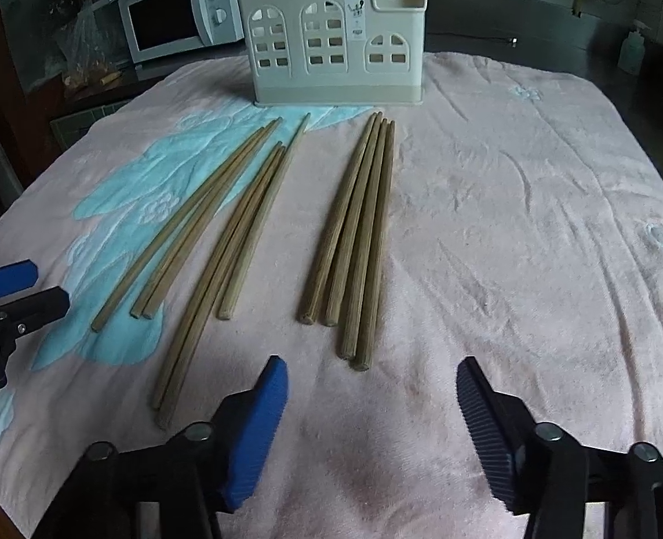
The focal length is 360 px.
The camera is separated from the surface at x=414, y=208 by 228 millimetres.
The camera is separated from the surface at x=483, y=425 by 84 millimetres.
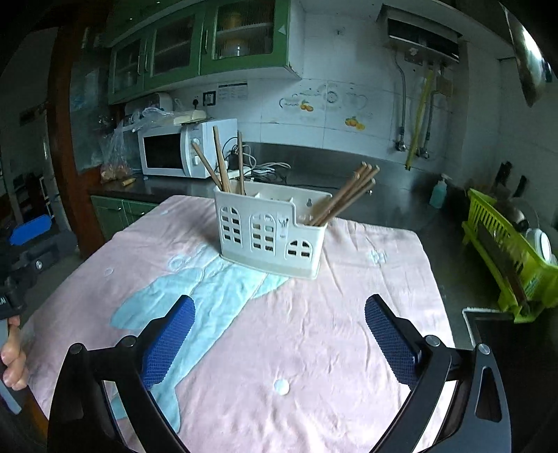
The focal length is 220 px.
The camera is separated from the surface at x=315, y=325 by 295 millimetres.
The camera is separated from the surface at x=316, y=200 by 355 millimetres.
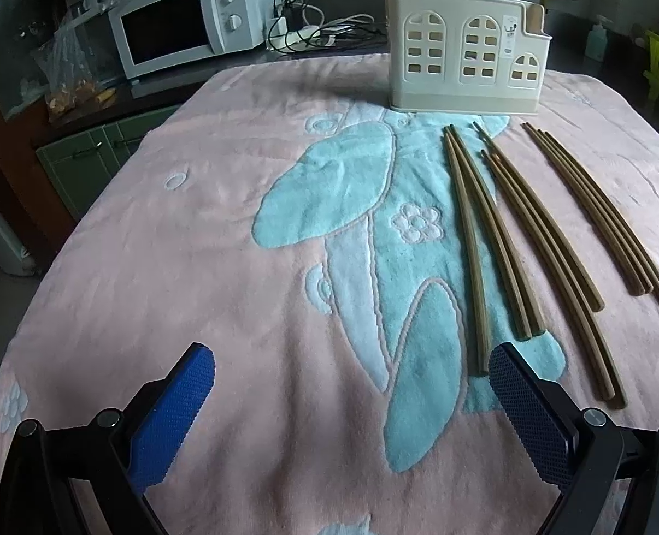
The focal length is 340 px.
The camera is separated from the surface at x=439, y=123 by 321 millimetres.
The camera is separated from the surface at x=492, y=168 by 262 millimetres.
